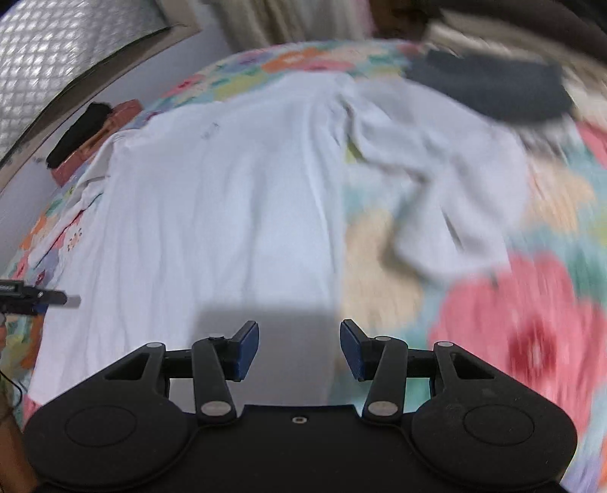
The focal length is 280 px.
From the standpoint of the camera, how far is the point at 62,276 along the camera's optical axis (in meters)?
0.316

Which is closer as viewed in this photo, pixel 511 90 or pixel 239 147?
pixel 511 90

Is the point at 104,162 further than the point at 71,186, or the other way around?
the point at 71,186

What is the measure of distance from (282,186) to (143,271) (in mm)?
162

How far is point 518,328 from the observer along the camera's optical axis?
136 millimetres

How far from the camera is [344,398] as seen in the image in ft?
0.494

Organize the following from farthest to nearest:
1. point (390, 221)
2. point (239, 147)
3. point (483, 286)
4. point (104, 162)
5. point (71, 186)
1. point (71, 186)
2. point (104, 162)
3. point (239, 147)
4. point (390, 221)
5. point (483, 286)

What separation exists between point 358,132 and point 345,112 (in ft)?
0.147

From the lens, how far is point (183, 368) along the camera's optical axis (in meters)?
0.081

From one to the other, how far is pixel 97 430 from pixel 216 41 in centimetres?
171.7

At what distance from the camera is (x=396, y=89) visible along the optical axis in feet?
0.869

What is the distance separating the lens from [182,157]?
1.206ft

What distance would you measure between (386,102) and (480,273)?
215 millimetres

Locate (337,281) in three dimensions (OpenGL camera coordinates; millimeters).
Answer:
(25, -15, -193)

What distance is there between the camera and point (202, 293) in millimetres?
216

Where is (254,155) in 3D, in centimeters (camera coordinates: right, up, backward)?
(-5.3, 11.9, -30.5)

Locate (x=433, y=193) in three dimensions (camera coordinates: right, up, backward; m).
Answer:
(0.110, 0.054, -0.211)

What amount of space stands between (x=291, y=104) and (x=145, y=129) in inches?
15.26

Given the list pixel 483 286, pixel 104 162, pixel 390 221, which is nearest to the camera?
pixel 483 286

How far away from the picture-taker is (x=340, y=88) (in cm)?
34.3

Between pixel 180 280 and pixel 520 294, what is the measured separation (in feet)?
0.877

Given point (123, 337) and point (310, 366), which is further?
point (123, 337)

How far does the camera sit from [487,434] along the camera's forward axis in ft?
0.131
